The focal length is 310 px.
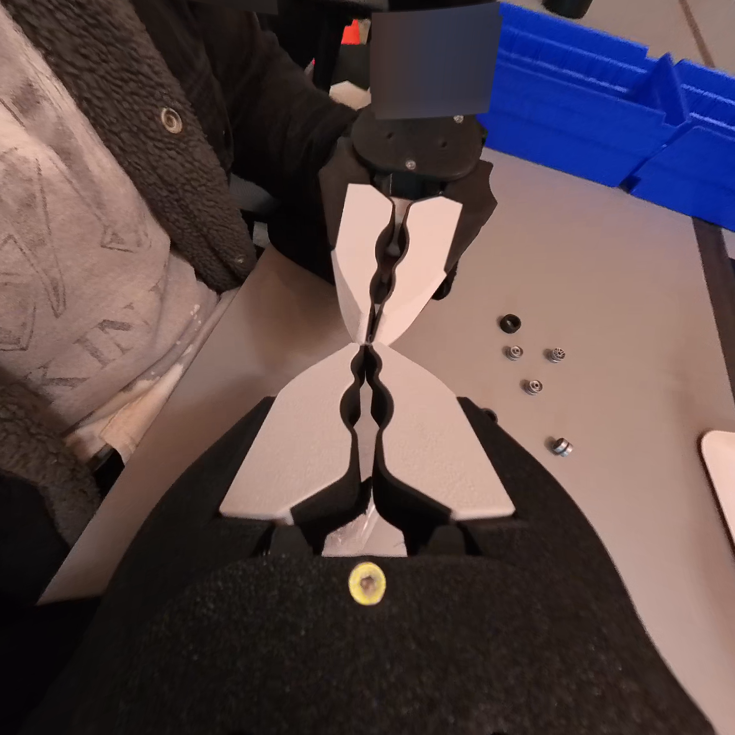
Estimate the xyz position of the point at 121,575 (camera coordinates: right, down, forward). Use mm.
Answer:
(-43, 36, 54)

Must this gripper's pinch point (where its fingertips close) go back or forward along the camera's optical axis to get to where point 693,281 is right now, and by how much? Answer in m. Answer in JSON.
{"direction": "forward", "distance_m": 0.280}

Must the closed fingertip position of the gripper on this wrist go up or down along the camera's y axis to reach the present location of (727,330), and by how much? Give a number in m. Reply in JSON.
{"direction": "up", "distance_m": 0.038}

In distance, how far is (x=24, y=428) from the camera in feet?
0.57

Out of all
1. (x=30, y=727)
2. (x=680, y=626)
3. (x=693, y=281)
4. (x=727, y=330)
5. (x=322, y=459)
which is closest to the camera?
(x=30, y=727)

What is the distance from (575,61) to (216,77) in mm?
593

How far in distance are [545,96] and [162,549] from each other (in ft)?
1.97

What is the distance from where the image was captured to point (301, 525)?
6.6 centimetres

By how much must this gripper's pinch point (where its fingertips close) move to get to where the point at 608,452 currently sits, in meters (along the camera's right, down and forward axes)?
(0.235, 0.092, 0.158)

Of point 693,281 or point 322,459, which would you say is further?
point 693,281

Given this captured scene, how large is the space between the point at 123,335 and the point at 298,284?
16.6 centimetres

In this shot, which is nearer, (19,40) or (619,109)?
(19,40)

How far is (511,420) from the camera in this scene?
0.30 m

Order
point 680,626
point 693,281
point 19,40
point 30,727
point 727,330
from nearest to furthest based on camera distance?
point 30,727, point 19,40, point 680,626, point 727,330, point 693,281

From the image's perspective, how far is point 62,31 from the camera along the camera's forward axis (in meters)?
0.16

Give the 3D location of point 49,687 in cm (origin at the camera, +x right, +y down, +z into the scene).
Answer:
(-17.9, 18.0, 17.4)

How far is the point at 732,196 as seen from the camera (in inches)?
17.44

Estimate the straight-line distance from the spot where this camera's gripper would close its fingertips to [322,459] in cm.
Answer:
7.6

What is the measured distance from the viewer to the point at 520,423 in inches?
11.90

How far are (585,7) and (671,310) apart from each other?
0.66 meters

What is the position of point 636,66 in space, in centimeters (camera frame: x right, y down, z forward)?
(43.8, -49.1, 50.3)

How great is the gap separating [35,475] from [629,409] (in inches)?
19.29

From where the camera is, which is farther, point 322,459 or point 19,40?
point 19,40

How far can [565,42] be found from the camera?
50.3 cm

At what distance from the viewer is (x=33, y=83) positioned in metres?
0.16

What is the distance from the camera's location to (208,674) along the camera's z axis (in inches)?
1.60

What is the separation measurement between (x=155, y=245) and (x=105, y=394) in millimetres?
122
